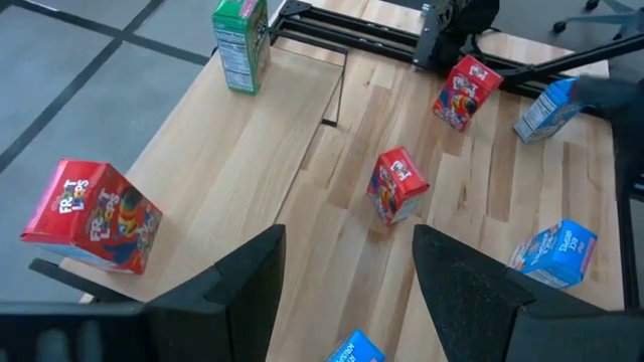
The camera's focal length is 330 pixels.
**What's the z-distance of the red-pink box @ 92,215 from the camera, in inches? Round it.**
10 inches

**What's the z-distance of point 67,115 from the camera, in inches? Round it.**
65 inches

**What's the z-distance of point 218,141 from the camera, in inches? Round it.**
17 inches

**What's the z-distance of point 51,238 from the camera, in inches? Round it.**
10 inches

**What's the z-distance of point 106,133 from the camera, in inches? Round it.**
64 inches

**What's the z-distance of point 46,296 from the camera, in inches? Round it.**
50 inches

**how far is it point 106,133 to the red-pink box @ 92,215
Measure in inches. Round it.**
65 inches

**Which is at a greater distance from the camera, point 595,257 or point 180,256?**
Point 595,257

